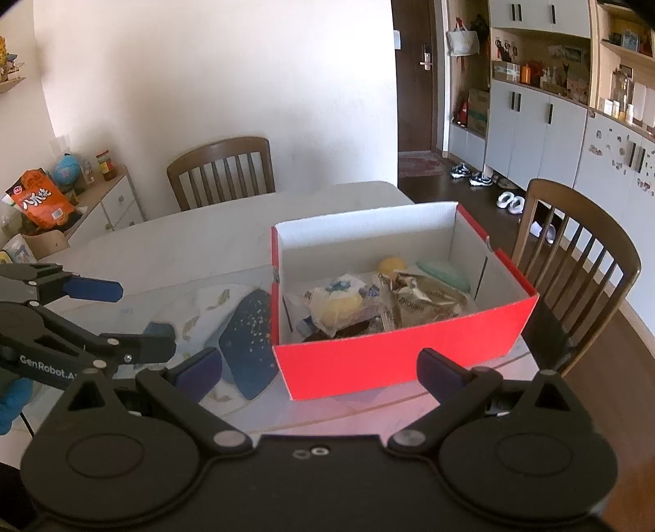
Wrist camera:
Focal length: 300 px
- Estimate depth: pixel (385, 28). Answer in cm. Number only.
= 96.8
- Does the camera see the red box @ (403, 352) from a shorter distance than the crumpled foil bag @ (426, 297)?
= Yes
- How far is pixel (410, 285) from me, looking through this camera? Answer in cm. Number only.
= 34.4
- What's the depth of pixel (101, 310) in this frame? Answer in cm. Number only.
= 48.3
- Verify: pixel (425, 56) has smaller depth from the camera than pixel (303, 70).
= No
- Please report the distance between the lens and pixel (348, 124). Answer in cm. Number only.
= 126.2
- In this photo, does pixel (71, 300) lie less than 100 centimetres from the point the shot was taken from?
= Yes
